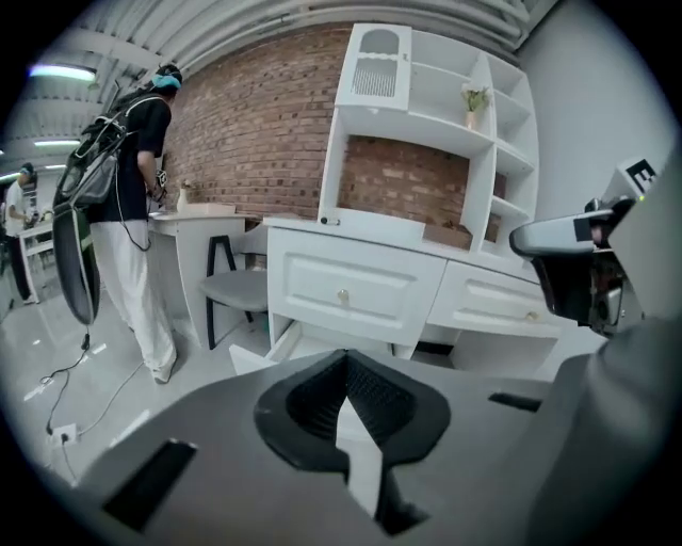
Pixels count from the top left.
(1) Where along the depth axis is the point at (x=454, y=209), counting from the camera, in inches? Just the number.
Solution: 31.6
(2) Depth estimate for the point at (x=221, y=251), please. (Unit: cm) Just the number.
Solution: 76.8
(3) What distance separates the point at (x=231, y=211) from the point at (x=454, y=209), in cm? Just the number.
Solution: 151.7
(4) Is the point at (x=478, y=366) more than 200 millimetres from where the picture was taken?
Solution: yes
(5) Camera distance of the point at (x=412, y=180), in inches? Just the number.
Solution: 31.7
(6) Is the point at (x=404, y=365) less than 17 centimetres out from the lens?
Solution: yes
